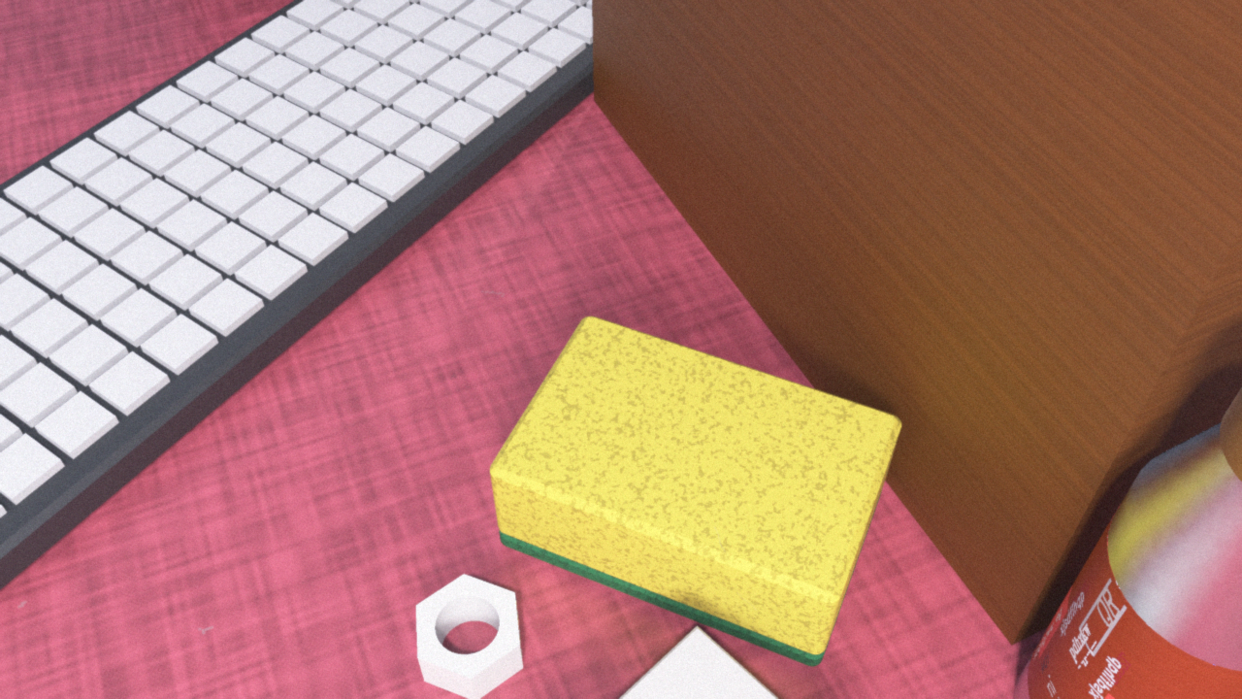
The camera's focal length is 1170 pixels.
<question>Distance of point (490, 599) from the lens, in millimeters? Number only.</question>
<answer>303</answer>
<question>how far apart the nut located at (456, 612) and the sponge located at (696, 485)
In millimeters, please. Number only.</question>
<answer>72</answer>
<question>How big is the depth gap between point (267, 43) and the nut located at (456, 612), in millimeters? Number only.</question>
<answer>151</answer>
<question>Find how much deeper point (135, 208) is than point (674, 578) in this image. In millimeters, please. Number only.</question>
<answer>95</answer>
<question>What is the depth value of the sponge located at (696, 485), in millimeters? Number only.</question>
<answer>298</answer>
<question>i need the depth for point (909, 373)
In millimeters, please. Number only.</question>
<answer>310</answer>
<question>Estimate depth: point (681, 593). In millimeters, please. Number only.</question>
<answer>305</answer>
<question>How far does point (674, 578) sit from point (561, 184), in millimeters? Number only.</question>
<answer>179</answer>
